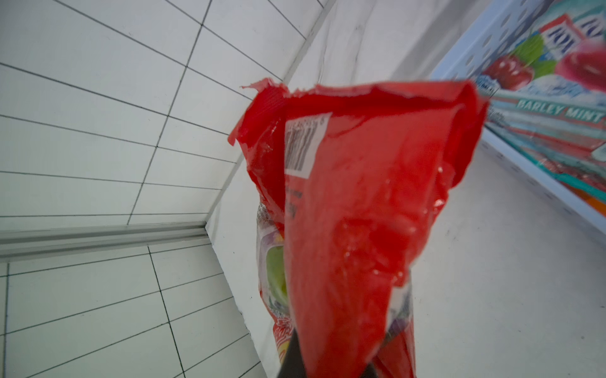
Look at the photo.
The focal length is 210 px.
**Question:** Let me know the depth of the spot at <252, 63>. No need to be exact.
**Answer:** Estimated at 34 centimeters.

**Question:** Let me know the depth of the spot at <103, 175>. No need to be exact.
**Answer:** Estimated at 33 centimeters.

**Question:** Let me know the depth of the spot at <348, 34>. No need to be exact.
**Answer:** Estimated at 29 centimeters.

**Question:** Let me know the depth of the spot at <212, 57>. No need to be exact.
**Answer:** Estimated at 30 centimeters.

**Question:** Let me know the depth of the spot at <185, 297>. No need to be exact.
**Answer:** Estimated at 42 centimeters.

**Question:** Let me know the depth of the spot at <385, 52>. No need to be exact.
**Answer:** Estimated at 26 centimeters.

